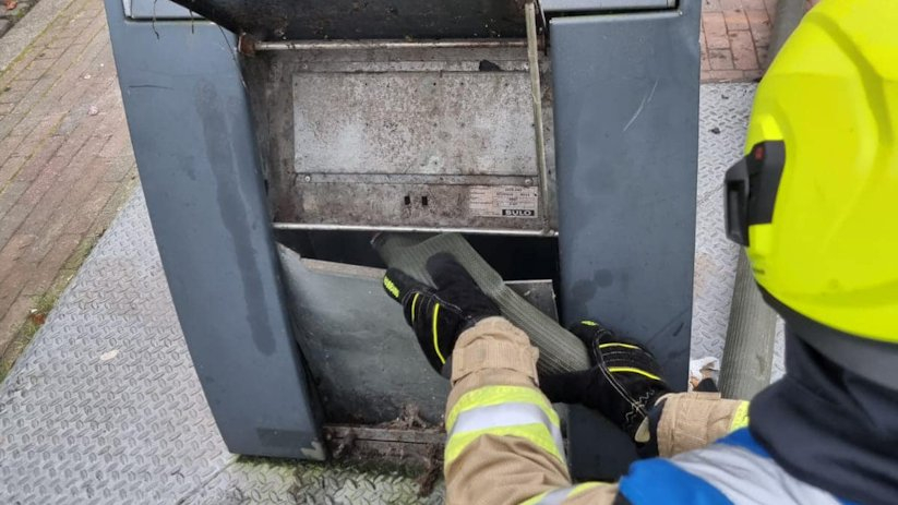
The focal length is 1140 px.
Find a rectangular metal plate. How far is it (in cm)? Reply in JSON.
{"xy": [418, 204], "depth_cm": 152.3}
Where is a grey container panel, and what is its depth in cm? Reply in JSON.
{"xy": [627, 172], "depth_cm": 140.4}
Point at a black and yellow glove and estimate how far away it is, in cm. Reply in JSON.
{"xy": [611, 380], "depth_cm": 147.4}
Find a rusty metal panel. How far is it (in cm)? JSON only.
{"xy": [402, 137], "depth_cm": 150.4}
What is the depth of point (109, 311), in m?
2.16
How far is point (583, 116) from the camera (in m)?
1.38
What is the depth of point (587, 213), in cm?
143.3
